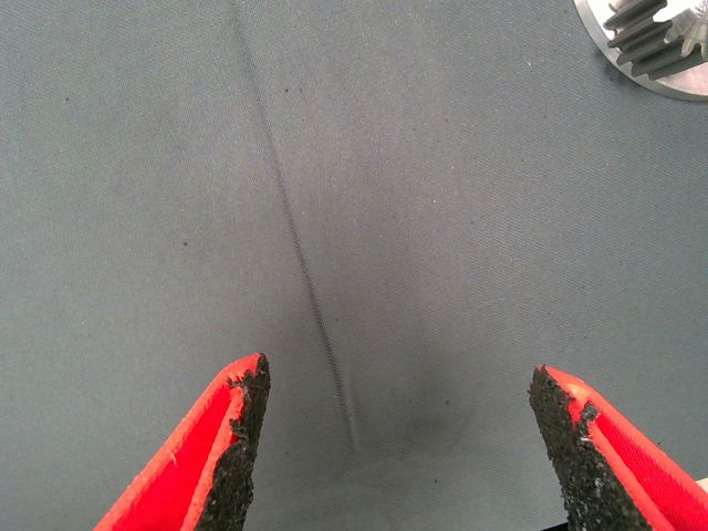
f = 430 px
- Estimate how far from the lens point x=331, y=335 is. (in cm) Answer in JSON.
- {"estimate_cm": 18.1}
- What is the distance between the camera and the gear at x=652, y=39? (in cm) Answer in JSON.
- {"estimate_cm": 16.4}
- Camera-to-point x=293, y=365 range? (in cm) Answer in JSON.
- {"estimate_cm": 18.2}
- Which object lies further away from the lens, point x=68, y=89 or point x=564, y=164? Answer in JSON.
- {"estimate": "point x=564, y=164"}
